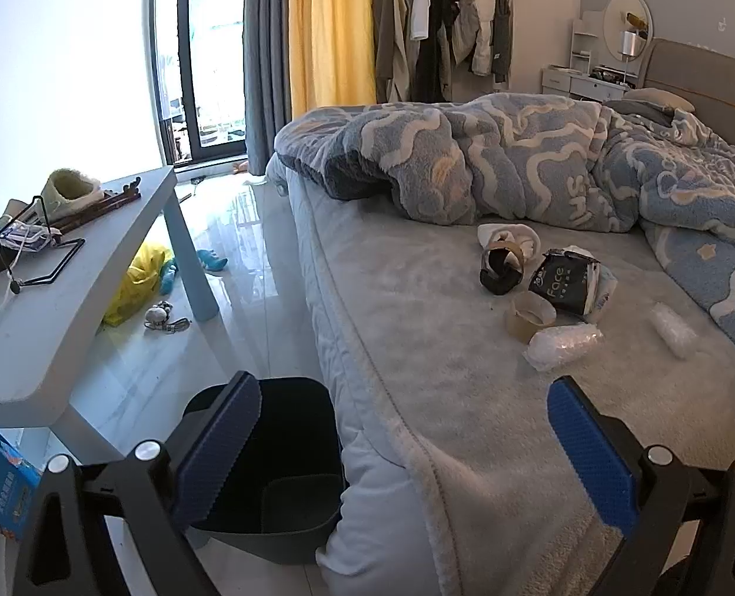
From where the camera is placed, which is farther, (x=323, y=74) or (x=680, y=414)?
(x=323, y=74)

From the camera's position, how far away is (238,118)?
6.896 ft

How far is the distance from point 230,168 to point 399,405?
7.300 feet

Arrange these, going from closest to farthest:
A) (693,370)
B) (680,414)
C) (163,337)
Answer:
(680,414) < (693,370) < (163,337)

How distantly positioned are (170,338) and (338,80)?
61.26 inches

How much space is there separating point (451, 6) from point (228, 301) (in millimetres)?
1819

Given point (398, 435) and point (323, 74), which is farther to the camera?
point (323, 74)

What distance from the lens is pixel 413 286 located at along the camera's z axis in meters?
0.37

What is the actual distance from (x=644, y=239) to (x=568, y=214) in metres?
0.17

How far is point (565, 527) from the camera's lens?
0.548 feet

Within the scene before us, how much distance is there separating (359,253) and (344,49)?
1734mm

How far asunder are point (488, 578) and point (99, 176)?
176.2 centimetres

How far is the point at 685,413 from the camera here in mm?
206

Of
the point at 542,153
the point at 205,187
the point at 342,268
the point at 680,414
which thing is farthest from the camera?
the point at 205,187

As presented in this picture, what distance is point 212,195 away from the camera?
5.928 feet

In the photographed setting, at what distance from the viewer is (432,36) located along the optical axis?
4.992 feet

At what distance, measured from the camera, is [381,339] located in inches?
12.71

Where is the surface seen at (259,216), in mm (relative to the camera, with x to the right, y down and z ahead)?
(-489, -359, 1550)

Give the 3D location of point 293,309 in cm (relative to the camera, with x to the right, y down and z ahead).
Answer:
(-21.7, 3.5, 104.5)

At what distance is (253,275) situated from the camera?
1190 millimetres

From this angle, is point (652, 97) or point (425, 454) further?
point (652, 97)

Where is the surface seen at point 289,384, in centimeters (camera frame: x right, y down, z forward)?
(-10.8, 11.9, 47.8)

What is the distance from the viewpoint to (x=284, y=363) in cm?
88.3
